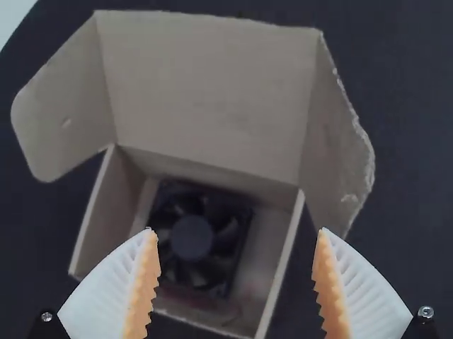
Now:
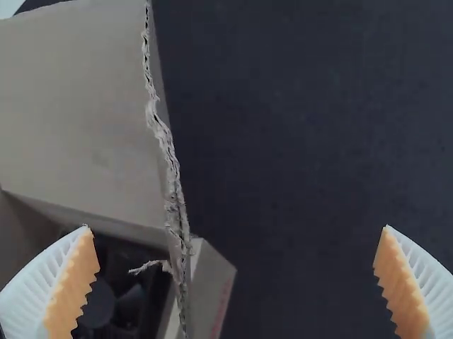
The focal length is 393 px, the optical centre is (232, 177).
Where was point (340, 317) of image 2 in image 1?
[369, 251]
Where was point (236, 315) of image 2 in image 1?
[297, 247]
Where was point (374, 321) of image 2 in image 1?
[391, 257]
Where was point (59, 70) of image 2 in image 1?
[230, 66]
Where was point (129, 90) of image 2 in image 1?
[286, 91]
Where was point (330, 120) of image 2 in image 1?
[364, 109]
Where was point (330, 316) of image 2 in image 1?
[363, 250]
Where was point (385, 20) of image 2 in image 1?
[407, 34]
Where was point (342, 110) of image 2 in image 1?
[373, 103]
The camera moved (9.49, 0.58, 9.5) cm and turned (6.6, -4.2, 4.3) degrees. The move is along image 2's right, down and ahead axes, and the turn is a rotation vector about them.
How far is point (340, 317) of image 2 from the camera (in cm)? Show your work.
In image 1: (369, 251)
Lens distortion: too large to triangulate
Depth ~ 24.9 cm
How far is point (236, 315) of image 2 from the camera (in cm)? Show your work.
In image 1: (297, 247)
Lens distortion: too large to triangulate
Depth ~ 26.6 cm
